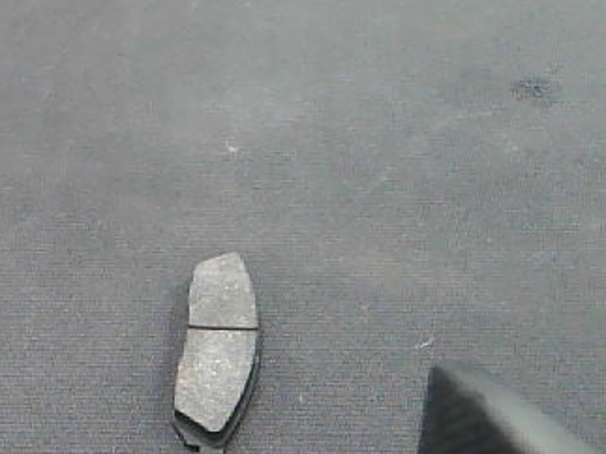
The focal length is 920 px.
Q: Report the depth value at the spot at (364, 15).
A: Around 25.2 inches.
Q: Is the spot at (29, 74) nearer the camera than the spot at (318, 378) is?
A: No.
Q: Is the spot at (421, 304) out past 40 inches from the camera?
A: No.
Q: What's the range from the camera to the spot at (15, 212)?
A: Around 19.3 inches.
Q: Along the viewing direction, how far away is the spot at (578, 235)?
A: Around 19.7 inches.
